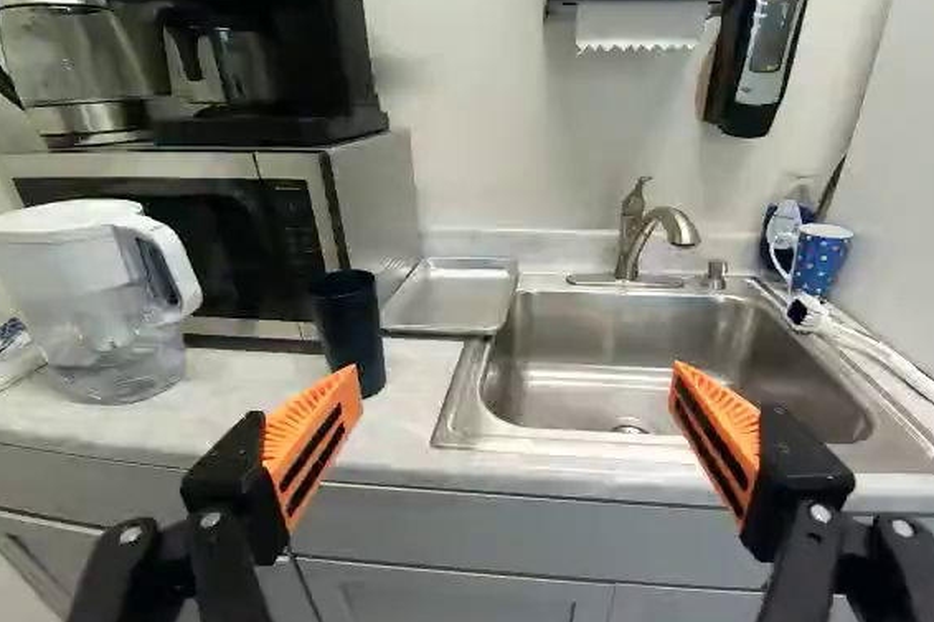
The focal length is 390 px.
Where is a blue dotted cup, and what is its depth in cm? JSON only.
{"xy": [820, 253], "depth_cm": 76.4}
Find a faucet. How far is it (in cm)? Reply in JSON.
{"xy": [637, 220], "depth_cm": 81.4}
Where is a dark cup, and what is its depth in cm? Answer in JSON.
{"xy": [344, 302], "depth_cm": 48.8}
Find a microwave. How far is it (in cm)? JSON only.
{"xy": [268, 220], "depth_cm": 55.3}
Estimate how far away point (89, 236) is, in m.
0.455
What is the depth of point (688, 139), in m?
0.856
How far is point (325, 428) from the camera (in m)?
0.151
